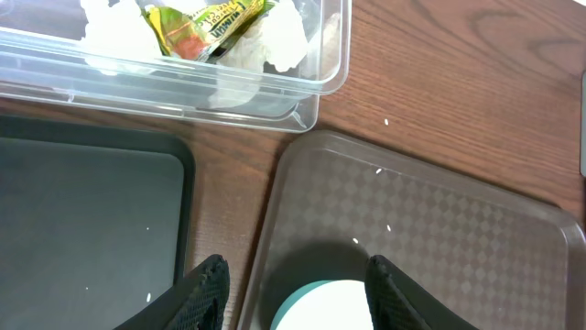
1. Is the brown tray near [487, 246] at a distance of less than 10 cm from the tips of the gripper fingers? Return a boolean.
false
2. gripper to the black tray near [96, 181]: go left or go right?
left
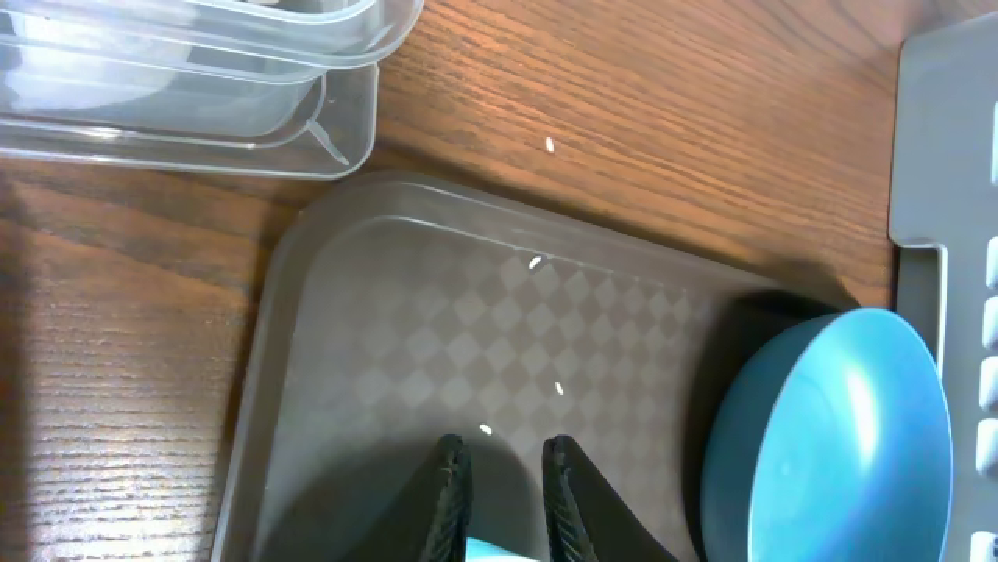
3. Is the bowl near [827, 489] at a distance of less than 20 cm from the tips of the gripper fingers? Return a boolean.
false
